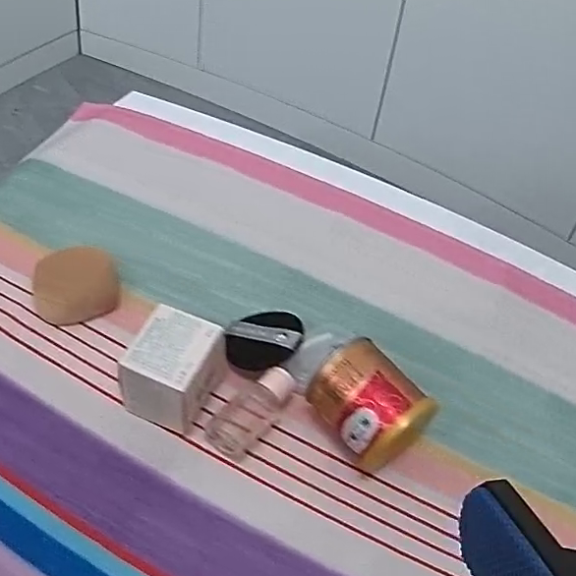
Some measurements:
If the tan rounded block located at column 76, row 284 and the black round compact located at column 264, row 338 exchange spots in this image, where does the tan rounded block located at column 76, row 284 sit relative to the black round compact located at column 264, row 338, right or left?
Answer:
Right.
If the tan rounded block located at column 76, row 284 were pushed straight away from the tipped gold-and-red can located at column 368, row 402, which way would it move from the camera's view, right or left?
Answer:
Left.
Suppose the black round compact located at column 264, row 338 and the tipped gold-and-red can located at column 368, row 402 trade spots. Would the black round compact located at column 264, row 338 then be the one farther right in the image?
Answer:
Yes.
